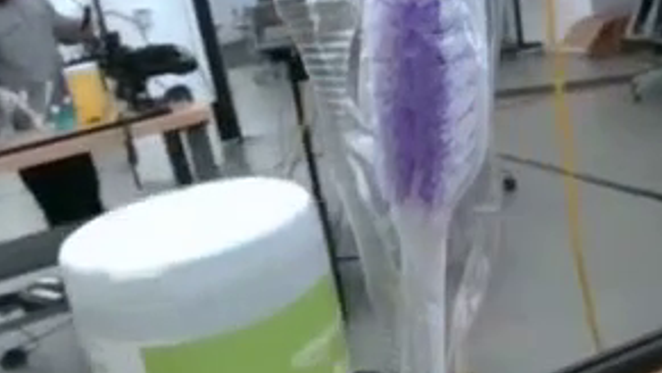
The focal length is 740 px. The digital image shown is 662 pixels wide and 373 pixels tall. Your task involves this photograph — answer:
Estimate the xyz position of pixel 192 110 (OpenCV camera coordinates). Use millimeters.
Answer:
(-469, -251, 2568)

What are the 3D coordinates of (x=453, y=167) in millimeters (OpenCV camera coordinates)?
(14, -2, 85)

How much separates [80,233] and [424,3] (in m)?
0.253

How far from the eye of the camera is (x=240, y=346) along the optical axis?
0.869 ft

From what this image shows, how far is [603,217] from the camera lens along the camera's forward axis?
10.424ft

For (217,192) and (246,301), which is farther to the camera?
(217,192)

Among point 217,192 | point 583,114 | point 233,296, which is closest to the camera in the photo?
point 233,296

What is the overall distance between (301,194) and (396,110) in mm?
219

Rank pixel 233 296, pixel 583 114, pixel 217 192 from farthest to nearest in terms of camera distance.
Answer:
pixel 583 114 > pixel 217 192 > pixel 233 296

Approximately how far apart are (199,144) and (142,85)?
29.1 cm

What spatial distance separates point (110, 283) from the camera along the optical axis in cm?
26.2

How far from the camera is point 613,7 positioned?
19.683 feet

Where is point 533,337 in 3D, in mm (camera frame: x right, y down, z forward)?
(646, 483, 2295)

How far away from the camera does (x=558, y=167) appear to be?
3.989 meters

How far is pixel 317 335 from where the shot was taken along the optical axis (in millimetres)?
288

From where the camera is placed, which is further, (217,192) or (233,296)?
(217,192)

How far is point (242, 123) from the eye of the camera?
15.265 feet

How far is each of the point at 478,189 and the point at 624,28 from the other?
6.193 meters

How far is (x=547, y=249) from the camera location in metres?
2.968

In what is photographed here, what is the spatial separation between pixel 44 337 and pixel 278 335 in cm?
312.6

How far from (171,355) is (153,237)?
4.6cm

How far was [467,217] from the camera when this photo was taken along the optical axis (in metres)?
0.086
